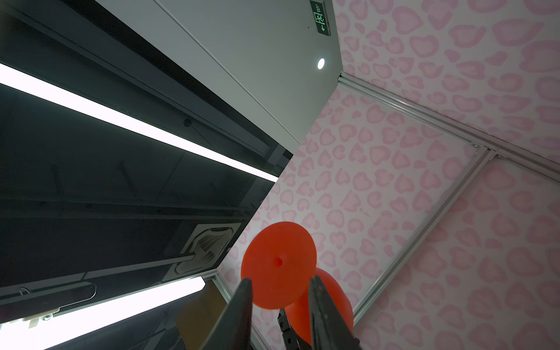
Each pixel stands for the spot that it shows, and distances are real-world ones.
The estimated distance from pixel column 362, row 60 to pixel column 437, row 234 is 60.5 cm.
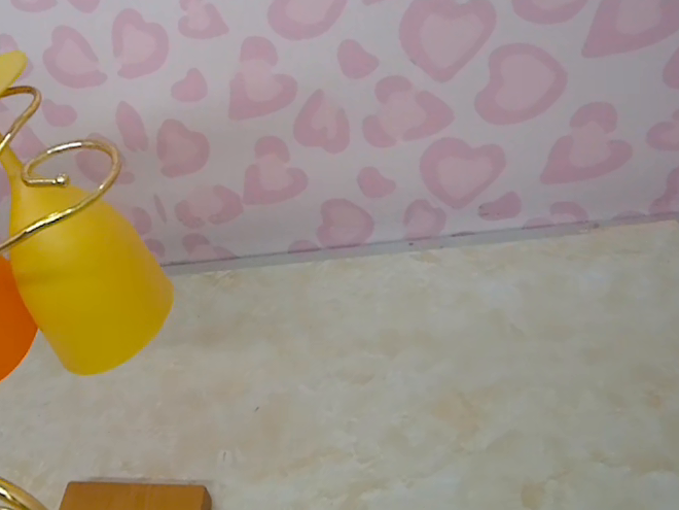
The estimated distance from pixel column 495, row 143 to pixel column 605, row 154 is 9.0 cm.
